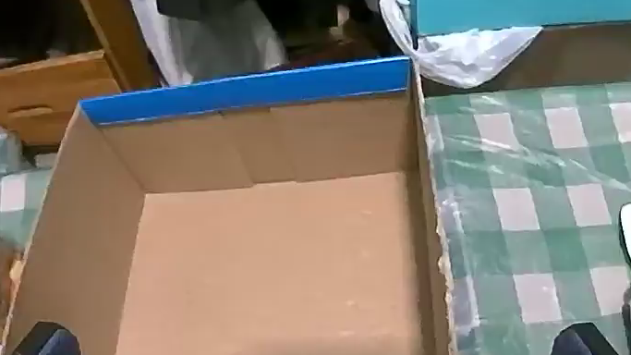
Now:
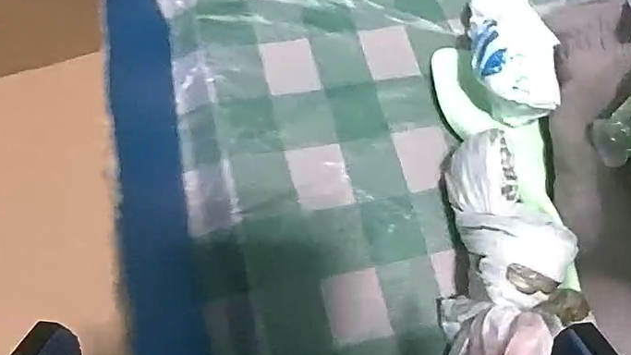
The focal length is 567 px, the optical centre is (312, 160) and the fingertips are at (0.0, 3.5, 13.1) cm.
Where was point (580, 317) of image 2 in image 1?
out of view
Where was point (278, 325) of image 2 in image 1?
out of view
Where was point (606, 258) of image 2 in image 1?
out of view
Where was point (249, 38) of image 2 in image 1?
[486, 183]
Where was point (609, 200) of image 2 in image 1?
out of view
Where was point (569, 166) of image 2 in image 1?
out of view
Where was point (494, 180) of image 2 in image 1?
out of view
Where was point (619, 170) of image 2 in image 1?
out of view
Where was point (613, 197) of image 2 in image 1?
out of view
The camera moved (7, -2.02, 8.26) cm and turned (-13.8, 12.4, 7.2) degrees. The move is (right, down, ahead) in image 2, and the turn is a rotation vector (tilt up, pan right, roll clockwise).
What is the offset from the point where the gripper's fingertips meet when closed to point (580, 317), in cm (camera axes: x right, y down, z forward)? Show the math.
In image 1: out of view, so can't triangulate
Depth ~ 23.0 cm
Right of the camera ~ 12.2 cm
Down from the camera ~ 7.1 cm
From the fingertips = (right, down, depth) - fingertips = (12.2, 7.1, 23.0) - (0.0, 3.5, 13.1) = (12.2, 3.6, 9.9) cm
Between the fingers? no
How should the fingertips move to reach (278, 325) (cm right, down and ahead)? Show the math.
In image 1: out of view, so can't triangulate
Depth ~ 25.9 cm
Right of the camera ~ -1.6 cm
Down from the camera ~ 7.8 cm
From the fingertips = (right, down, depth) - fingertips = (-1.6, 7.8, 25.9) - (0.0, 3.5, 13.1) = (-1.6, 4.3, 12.8) cm
Between the fingers? no
